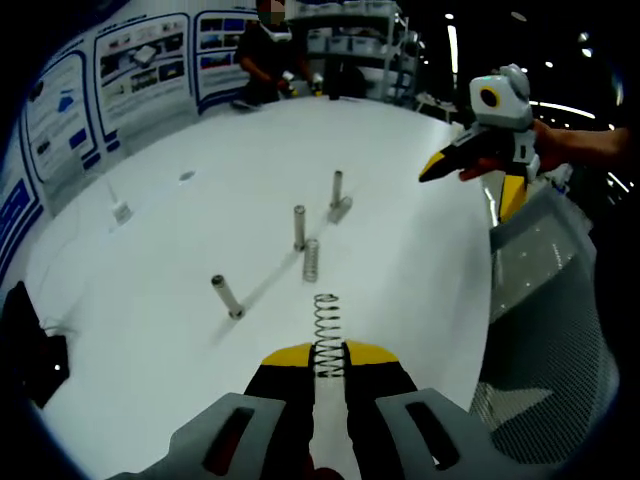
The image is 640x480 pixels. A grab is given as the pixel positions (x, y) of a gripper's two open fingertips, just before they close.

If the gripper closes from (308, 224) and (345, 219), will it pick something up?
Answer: No

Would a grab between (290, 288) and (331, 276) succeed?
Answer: No

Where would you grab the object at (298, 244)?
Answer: [[287, 240], [318, 231]]

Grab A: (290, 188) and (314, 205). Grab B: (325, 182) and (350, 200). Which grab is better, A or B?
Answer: B

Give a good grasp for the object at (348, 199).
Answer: [[322, 191], [349, 190]]

